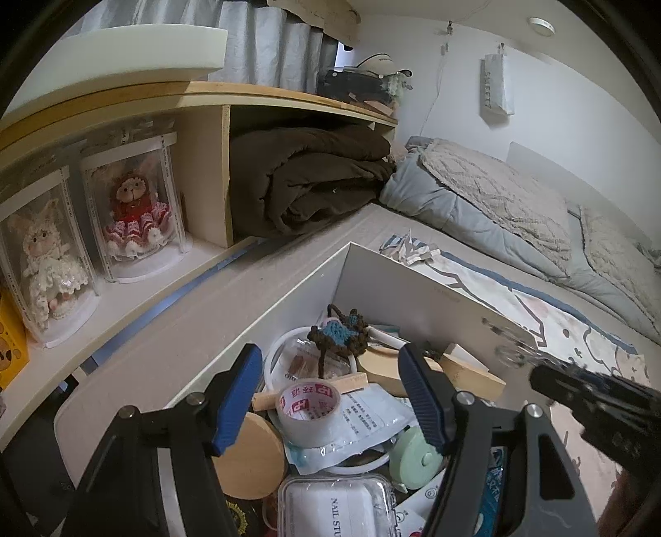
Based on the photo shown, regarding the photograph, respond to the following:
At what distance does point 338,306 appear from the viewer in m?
0.33

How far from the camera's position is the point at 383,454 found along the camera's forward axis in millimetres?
138

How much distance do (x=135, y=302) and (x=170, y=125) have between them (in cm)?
27.8

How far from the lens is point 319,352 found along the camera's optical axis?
21.5 centimetres

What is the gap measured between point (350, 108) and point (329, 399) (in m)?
0.72

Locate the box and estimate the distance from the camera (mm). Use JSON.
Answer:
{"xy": [413, 284], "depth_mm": 278}

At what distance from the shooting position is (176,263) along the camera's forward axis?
37.0 centimetres

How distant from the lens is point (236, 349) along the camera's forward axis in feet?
0.49

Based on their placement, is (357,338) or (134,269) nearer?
(357,338)

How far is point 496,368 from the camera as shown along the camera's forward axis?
0.27 metres

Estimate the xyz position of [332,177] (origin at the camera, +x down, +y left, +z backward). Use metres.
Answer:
(-0.204, -0.009, -0.456)

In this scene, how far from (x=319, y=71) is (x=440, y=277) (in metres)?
1.00

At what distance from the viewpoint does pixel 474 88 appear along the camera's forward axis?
2.460 feet

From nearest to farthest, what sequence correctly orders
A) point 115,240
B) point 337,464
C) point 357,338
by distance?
1. point 337,464
2. point 357,338
3. point 115,240

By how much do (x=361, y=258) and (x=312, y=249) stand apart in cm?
23.8

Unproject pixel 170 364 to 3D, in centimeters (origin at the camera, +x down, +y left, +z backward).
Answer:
(10.0, 19.4, -26.0)

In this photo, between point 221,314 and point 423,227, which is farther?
point 423,227

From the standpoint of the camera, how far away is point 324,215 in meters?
0.48
